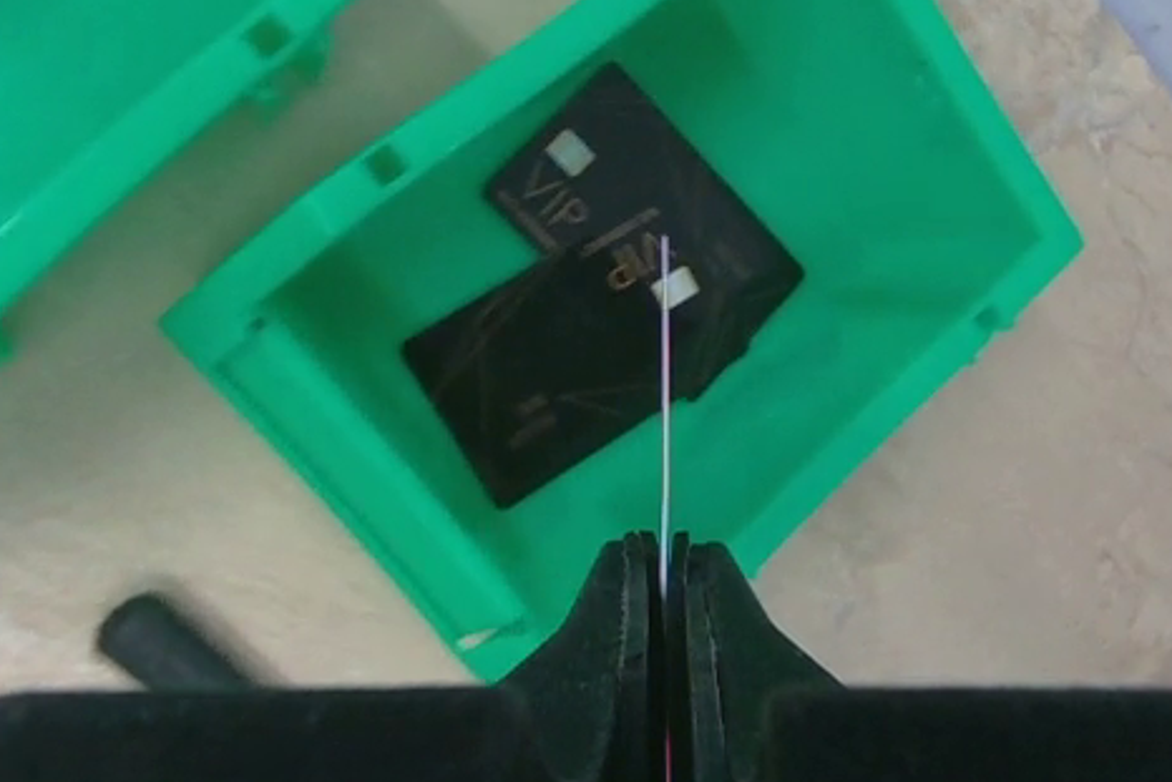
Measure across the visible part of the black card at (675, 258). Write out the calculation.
Actual size ≈ 8.4 cm
Opposite edges: (547, 125), (751, 337)
Apparent size = sqrt((751 - 547)^2 + (337 - 125)^2) = 294 px
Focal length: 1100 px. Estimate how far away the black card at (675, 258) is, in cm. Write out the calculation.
Distance from the camera = focal length * actual size / apparent size = 1100 * 8.4 / 294 = 31.4 cm
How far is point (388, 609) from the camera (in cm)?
29.3
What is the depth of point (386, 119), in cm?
28.7
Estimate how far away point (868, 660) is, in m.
0.346
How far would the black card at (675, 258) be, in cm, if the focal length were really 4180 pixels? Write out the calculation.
Distance from the camera = focal length * actual size / apparent size = 4180 * 8.4 / 294 = 119.4 cm
